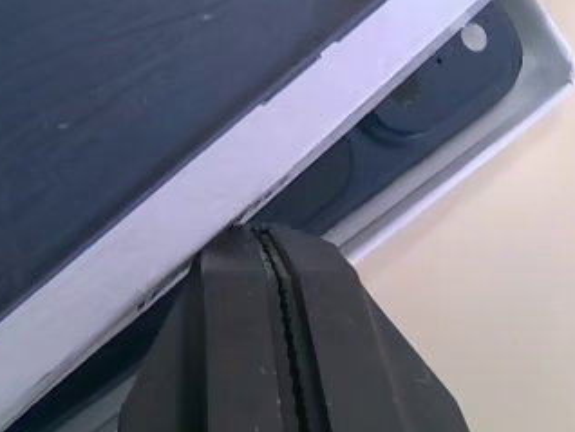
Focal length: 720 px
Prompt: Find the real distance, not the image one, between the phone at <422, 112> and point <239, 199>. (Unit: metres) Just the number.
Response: 0.062

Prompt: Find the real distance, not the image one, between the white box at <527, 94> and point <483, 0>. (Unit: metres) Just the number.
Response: 0.054

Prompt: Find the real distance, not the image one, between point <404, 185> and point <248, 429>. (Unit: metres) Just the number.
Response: 0.093

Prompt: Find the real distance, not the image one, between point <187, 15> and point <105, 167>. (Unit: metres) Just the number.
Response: 0.024

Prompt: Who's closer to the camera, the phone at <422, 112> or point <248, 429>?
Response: point <248, 429>

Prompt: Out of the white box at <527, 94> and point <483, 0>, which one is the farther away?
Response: white box at <527, 94>

